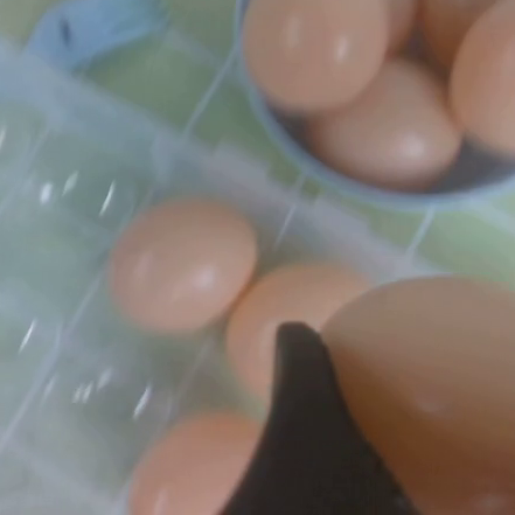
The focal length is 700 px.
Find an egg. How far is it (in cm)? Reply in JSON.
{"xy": [395, 140], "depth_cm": 22.9}
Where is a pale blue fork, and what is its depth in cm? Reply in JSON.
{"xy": [96, 23], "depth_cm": 27.1}
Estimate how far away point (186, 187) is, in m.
0.27
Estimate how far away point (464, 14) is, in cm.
22.7
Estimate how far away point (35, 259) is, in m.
0.27
